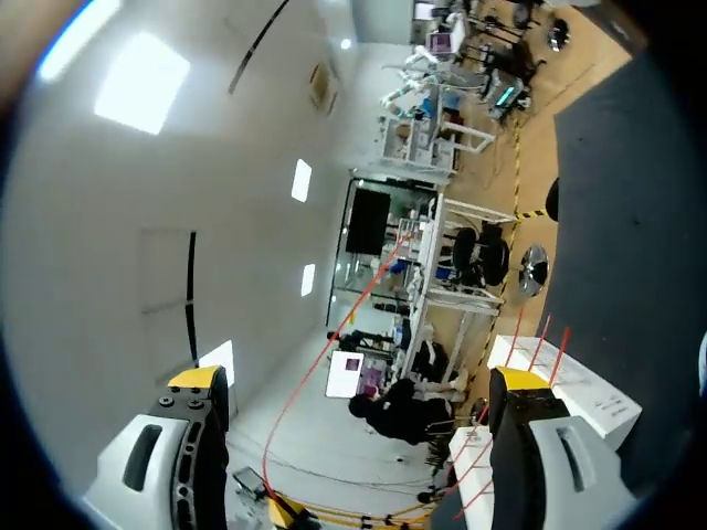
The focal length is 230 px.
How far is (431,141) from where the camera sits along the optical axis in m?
2.65

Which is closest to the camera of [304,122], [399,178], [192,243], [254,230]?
[192,243]

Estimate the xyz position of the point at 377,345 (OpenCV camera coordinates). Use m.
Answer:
(0.284, 1.183, 3.544)

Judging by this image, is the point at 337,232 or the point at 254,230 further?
the point at 337,232

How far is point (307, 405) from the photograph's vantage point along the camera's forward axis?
311.1cm

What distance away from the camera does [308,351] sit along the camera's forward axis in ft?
16.02

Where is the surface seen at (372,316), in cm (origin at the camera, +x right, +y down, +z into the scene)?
(34.3, 117.0, 581.4)

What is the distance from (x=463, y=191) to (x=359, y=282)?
3497 mm

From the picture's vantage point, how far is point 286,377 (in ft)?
12.40

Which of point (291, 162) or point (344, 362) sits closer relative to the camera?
point (344, 362)

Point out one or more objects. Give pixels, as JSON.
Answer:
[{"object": "red tape strand", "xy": [357, 304]}]

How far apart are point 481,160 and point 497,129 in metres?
0.61

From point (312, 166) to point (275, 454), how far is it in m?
4.40

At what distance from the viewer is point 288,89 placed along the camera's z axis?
2.26 m

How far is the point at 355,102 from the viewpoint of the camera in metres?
4.13

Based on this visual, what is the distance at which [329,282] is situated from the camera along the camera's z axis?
6.08m

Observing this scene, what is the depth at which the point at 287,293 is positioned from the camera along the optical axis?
12.850 ft

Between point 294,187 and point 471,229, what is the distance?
8.929ft
